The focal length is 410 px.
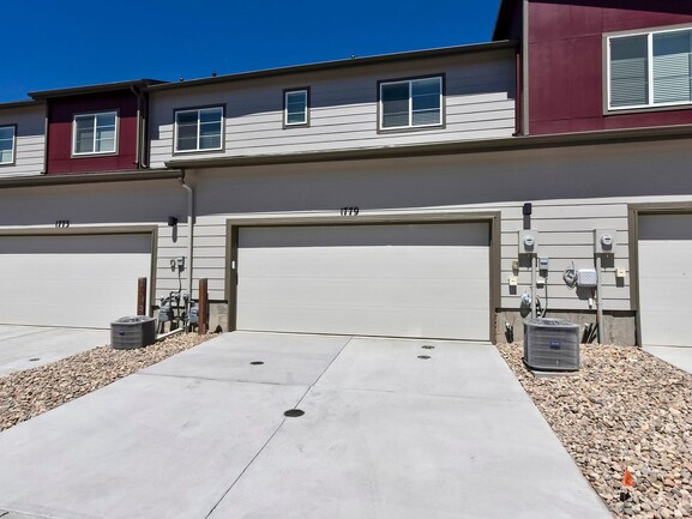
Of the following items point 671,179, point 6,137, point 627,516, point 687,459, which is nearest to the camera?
point 627,516

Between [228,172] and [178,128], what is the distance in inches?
86.2

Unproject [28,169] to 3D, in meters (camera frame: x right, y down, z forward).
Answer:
(-7.97, -2.26, 10.05)

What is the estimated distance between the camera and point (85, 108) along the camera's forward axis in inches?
388

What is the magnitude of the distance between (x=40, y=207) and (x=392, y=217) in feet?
26.7

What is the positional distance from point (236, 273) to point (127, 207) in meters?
2.93

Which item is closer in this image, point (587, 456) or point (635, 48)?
point (587, 456)

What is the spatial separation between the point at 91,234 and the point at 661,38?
1168 cm

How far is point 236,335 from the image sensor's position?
804 centimetres

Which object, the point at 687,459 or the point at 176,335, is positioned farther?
the point at 176,335

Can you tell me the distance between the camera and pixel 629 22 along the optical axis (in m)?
7.29

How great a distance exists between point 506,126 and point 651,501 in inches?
272

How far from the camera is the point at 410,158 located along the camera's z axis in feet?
25.1

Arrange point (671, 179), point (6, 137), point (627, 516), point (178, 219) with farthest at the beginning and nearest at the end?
1. point (6, 137)
2. point (178, 219)
3. point (671, 179)
4. point (627, 516)

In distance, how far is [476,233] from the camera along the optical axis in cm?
760

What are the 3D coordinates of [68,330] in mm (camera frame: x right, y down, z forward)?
(-6067, 1548, 8805)

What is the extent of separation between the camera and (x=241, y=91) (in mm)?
9159

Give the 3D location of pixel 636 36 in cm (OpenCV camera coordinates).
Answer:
(500, -385, 728)

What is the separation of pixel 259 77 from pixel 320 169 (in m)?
2.82

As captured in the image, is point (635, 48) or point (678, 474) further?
point (635, 48)

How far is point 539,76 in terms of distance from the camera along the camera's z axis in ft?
24.8

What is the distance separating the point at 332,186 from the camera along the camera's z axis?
804 cm

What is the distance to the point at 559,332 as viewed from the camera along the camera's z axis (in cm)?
541
